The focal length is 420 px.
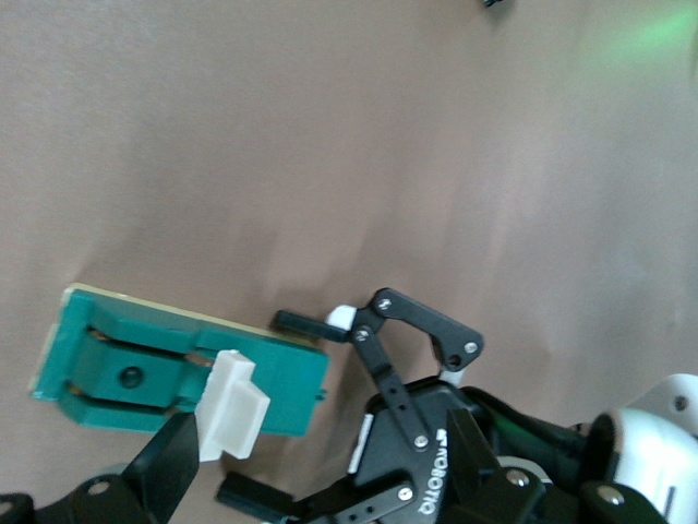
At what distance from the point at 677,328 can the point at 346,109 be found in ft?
1.44

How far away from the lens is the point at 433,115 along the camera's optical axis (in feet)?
0.88

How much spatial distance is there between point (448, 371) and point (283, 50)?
0.19 meters

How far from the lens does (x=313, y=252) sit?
0.24 meters

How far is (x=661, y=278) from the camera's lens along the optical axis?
1.386ft

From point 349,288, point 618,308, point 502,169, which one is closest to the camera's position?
point 349,288

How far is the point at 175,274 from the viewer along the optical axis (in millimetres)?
204

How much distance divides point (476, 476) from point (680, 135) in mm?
454

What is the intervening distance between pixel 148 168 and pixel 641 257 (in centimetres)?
42.8

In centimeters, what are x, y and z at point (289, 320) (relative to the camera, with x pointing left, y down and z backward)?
(3.2, 2.9, -21.7)

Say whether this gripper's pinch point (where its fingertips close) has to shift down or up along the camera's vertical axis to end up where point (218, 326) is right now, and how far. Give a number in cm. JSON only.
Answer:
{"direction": "up", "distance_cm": 3.1}

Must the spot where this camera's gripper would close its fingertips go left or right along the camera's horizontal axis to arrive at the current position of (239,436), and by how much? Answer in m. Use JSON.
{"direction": "left", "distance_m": 0.027}

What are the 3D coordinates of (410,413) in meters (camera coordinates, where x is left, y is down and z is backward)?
(-0.028, 0.071, -0.201)

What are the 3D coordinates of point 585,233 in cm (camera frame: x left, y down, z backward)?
(-19.7, -2.6, -35.5)

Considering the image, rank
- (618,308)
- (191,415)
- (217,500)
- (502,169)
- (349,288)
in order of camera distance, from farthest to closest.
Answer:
(618,308)
(502,169)
(349,288)
(217,500)
(191,415)

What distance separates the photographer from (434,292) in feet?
0.93

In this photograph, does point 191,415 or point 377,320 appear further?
point 377,320

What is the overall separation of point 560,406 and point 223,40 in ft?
1.22

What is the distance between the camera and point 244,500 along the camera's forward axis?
20.7 cm

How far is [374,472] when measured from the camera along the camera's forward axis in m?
0.20

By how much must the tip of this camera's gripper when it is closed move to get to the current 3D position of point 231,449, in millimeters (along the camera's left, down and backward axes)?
(30, 3, 21)

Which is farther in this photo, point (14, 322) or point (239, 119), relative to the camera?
point (239, 119)

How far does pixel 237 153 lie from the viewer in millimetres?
212

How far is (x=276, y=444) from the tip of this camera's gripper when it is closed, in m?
0.09

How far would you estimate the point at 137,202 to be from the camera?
0.19m

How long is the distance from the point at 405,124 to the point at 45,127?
18.3cm

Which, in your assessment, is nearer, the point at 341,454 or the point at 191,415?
the point at 191,415
